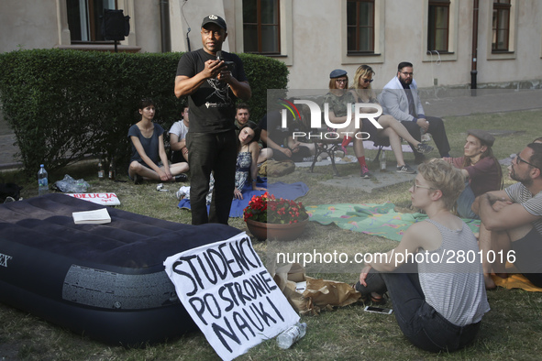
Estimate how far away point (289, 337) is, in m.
3.406
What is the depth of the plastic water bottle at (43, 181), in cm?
723.4
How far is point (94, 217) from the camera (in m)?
4.203
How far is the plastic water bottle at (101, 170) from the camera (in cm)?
822.7
